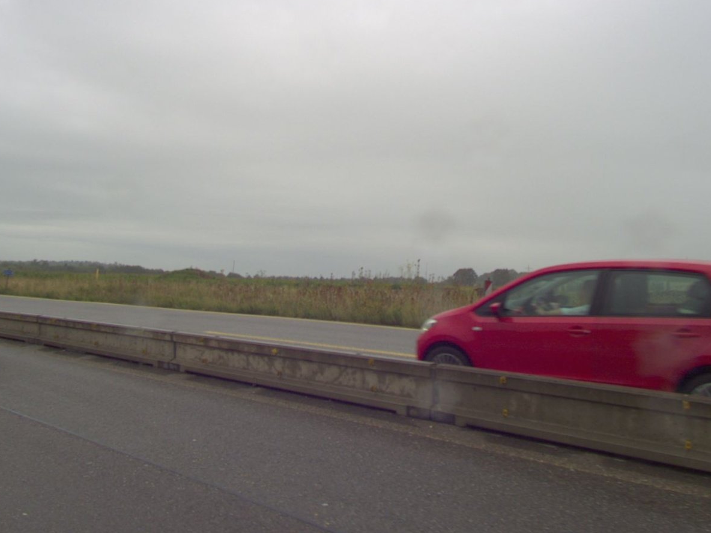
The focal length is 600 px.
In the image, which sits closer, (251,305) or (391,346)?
(391,346)

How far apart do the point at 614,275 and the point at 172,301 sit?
18.0 meters

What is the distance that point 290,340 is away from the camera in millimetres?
11414

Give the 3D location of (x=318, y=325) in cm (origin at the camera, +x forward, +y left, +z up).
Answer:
(1440, 92, -137)

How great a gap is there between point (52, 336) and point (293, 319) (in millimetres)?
8283

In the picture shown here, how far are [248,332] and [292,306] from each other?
7.73m

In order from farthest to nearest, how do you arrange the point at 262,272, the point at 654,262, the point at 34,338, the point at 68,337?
the point at 262,272 > the point at 34,338 > the point at 68,337 > the point at 654,262

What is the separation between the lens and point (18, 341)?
10703mm

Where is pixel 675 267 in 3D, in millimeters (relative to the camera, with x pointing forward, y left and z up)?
(5183, -2661, -4)

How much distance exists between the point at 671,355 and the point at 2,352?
31.4 ft

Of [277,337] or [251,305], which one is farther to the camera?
[251,305]

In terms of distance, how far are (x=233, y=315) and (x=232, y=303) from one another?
3168mm

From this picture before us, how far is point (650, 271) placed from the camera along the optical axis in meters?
5.28

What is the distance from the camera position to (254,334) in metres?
12.3

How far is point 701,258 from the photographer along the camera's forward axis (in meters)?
5.04

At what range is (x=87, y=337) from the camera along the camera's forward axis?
938 centimetres

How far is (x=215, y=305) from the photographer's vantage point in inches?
810

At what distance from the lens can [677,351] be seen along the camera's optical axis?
201 inches

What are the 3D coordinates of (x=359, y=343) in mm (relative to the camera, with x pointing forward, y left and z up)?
(10843, -49, -1346)

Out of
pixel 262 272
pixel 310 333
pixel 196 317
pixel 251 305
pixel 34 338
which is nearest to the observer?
pixel 34 338

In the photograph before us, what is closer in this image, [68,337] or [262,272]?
[68,337]

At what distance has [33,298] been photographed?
26.8 metres

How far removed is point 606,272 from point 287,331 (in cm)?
831
